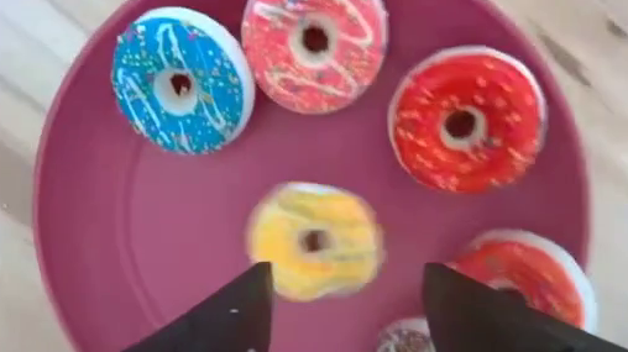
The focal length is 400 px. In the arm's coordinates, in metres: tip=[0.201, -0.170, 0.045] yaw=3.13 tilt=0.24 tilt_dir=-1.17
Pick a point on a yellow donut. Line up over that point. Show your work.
Yellow donut: pixel (313, 227)
Where the gripper would land: (354, 252)
Offset right in the image ≈ -0.014 m
Offset up in the image ≈ 0.009 m
Image right, in the arm's axes = (cos(yaw), sin(yaw)) = (cos(3.13), sin(3.13)) = (-1.000, 0.012)
Image up, in the arm's axes = (-sin(yaw), cos(yaw)) = (-0.012, -1.000)
Move = offset right × image right + offset up × image up = -0.014 × (-1.000, 0.012) + 0.009 × (-0.012, -1.000) = (0.014, -0.009) m
New position = tip + move = (0.201, -0.170) + (0.014, -0.009) = (0.215, -0.179) m
Distance to move = √(0.014² + (-0.009)²) = 0.017 m
Already lined up (within 0.02 m)? 0.017 < 0.02, so yes
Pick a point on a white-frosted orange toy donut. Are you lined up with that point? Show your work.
White-frosted orange toy donut: pixel (313, 29)
Where the gripper would land: (354, 252)
Offset right in the image ≈ -0.014 m
Offset up in the image ≈ 0.074 m
Image right, in the arm's axes = (cos(yaw), sin(yaw)) = (cos(3.13), sin(3.13)) = (-1.000, 0.012)
Image up, in the arm's axes = (-sin(yaw), cos(yaw)) = (-0.012, -1.000)
Move = offset right × image right + offset up × image up = -0.014 × (-1.000, 0.012) + 0.074 × (-0.012, -1.000) = (0.013, -0.074) m
New position = tip + move = (0.201, -0.170) + (0.013, -0.074) = (0.214, -0.244) m
Distance to move = √(0.013² + (-0.074)²) = 0.075 m
Lined up (within 0.02 m)? 0.075 ≥ 0.02, so no
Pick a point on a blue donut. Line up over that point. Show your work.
Blue donut: pixel (182, 74)
Where the gripper would land: (354, 252)
Offset right in the image ≈ -0.057 m
Offset up in the image ≈ 0.059 m
Image right, in the arm's axes = (cos(yaw), sin(yaw)) = (cos(3.13), sin(3.13)) = (-1.000, 0.012)
Image up, in the arm's axes = (-sin(yaw), cos(yaw)) = (-0.012, -1.000)
Move = offset right × image right + offset up × image up = -0.057 × (-1.000, 0.012) + 0.059 × (-0.012, -1.000) = (0.056, -0.060) m
New position = tip + move = (0.201, -0.170) + (0.056, -0.060) = (0.257, -0.230) m
Distance to move = √(0.056² + (-0.060)²) = 0.082 m
Already lined up (within 0.02 m)? 0.082 ≥ 0.02, so no
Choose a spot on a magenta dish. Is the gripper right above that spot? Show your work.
Magenta dish: pixel (142, 209)
Where the gripper would land: (354, 252)
Offset right in the image ≈ -0.086 m
Offset up in the image ≈ 0.011 m
Image right, in the arm's axes = (cos(yaw), sin(yaw)) = (cos(3.13), sin(3.13)) = (-1.000, 0.012)
Image up, in the arm's axes = (-sin(yaw), cos(yaw)) = (-0.012, -1.000)
Move = offset right × image right + offset up × image up = -0.086 × (-1.000, 0.012) + 0.011 × (-0.012, -1.000) = (0.086, -0.012) m
New position = tip + move = (0.201, -0.170) + (0.086, -0.012) = (0.287, -0.182) m
Distance to move = √(0.086² + (-0.012)²) = 0.087 m
Lined up (within 0.02 m)? 0.087 ≥ 0.02, so no
